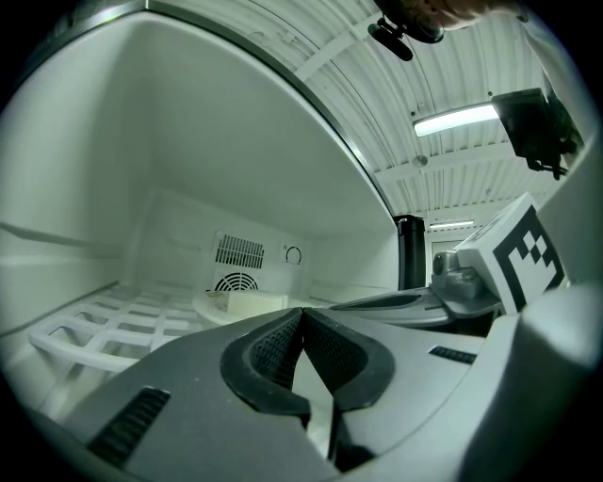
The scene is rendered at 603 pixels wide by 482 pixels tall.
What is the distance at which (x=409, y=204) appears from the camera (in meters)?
3.824

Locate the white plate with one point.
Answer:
(204, 305)

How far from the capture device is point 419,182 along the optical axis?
108.82 inches

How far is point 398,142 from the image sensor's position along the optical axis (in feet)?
6.504

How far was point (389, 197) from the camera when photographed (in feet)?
12.082

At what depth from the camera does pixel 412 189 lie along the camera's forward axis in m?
3.123

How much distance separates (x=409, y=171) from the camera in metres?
2.382

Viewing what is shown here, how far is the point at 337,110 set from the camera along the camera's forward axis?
168.5 centimetres

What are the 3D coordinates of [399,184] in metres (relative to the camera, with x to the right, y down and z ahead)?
(2.390, -1.390, 3.058)

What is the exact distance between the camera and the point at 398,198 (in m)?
3.647

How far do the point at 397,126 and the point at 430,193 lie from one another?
2.411 m

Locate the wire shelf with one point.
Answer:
[98, 326]

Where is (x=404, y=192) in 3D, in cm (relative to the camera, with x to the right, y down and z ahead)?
(275.6, -128.1, 331.9)
